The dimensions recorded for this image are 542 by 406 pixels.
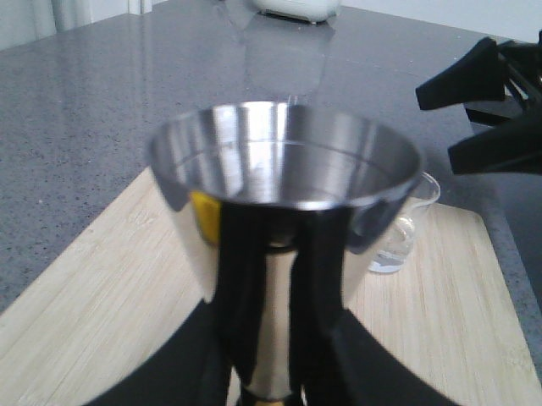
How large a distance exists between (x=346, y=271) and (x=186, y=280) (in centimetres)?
19.7

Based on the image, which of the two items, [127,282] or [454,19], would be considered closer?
[127,282]

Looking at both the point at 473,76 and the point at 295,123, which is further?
the point at 473,76

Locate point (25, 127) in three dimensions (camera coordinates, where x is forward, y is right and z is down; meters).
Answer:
(0.408, -0.238, -0.057)

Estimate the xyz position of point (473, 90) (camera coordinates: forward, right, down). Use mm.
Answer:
(359, 173, -81)

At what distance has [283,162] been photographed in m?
0.114

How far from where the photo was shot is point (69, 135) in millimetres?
407

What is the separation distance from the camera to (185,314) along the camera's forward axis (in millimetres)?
230

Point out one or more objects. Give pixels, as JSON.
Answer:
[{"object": "beaker", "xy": [406, 237]}]

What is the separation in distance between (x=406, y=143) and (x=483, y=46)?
30.6 centimetres

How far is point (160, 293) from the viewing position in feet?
0.785

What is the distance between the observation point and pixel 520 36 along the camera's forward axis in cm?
117.8

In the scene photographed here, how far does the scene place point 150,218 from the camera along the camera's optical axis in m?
0.293

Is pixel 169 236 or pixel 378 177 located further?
pixel 169 236

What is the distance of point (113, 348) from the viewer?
8.18 inches

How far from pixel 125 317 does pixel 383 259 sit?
0.536ft

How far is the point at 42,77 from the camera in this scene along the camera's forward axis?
51.2cm

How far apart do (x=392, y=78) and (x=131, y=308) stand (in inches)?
24.48
